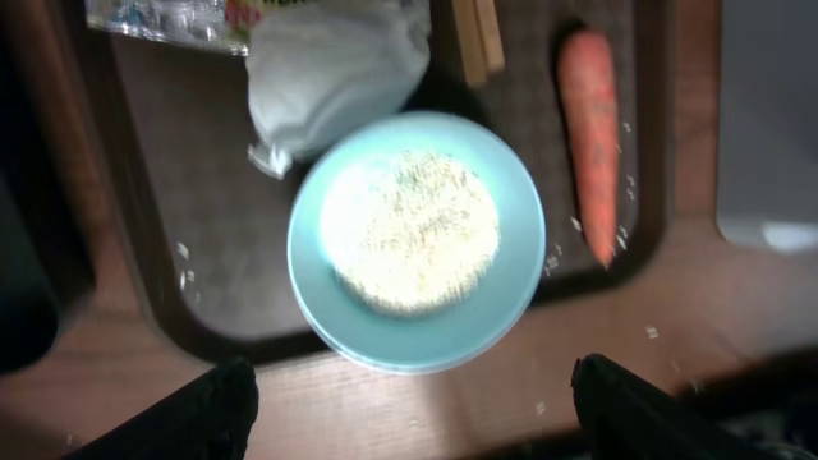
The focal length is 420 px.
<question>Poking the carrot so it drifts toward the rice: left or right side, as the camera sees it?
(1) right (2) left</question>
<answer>(1)</answer>
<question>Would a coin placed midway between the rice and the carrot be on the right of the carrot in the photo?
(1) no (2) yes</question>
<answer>(1)</answer>
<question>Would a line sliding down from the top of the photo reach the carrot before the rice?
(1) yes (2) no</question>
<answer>(1)</answer>
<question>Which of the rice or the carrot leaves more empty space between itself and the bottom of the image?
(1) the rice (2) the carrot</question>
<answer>(2)</answer>
